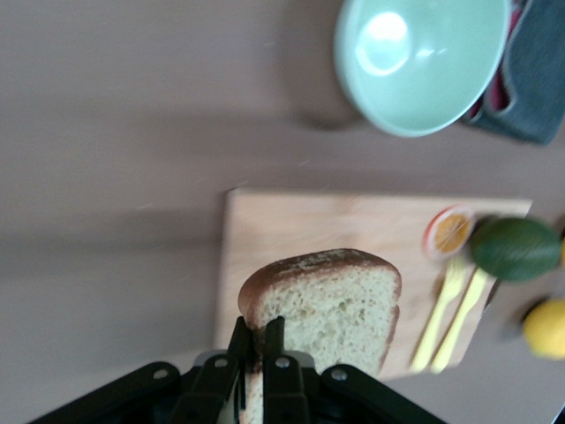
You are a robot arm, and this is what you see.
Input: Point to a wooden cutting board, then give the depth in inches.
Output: [352, 230], 12.2 inches
